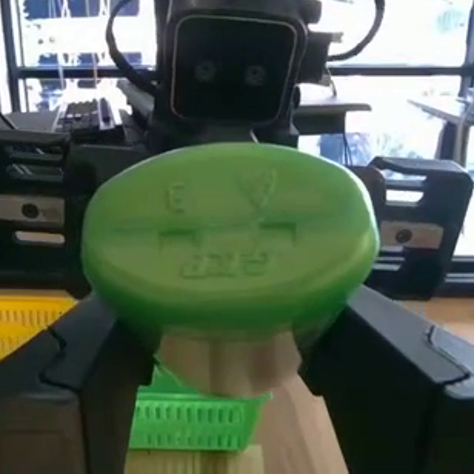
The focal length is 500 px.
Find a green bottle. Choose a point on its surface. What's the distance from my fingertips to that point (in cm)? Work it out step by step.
Where the fingertips would meet: pixel (230, 280), depth ≈ 10.9 cm
Green bottle: pixel (228, 257), depth ≈ 6.7 cm
Forward = object depth − fingertip depth = 6.7 − 10.9 = -4.2 cm
Right of the fingertips ≈ -0.4 cm
Down from the fingertips ≈ -1.0 cm
Straight-line distance = √(forward² + right² + down²) = √((-4.2)² + (-0.4)² + (-1.0)²) = 4.3 cm
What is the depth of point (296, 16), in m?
0.18
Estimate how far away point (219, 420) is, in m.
0.34
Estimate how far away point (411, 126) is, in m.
3.27
